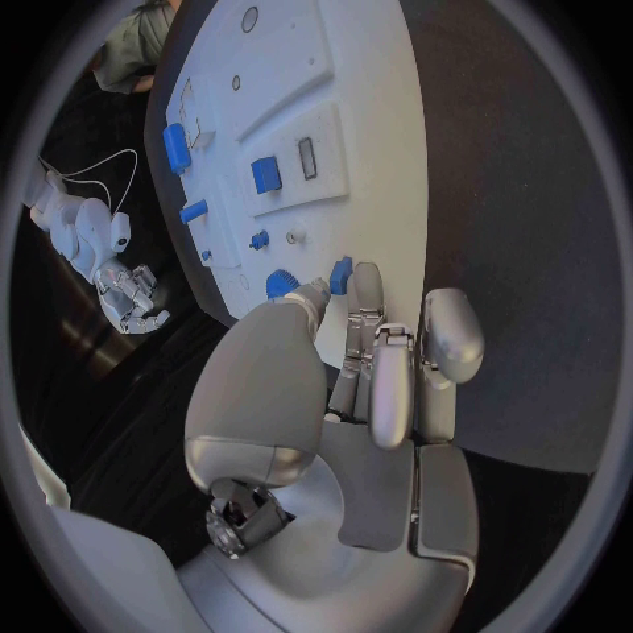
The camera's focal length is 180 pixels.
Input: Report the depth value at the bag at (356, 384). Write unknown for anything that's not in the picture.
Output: unknown
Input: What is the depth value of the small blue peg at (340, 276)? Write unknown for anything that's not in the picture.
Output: 12.9 cm
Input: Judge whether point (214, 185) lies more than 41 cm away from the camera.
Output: no
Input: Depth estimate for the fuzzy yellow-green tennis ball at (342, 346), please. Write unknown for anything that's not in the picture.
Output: unknown
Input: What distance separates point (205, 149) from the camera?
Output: 17.0 cm
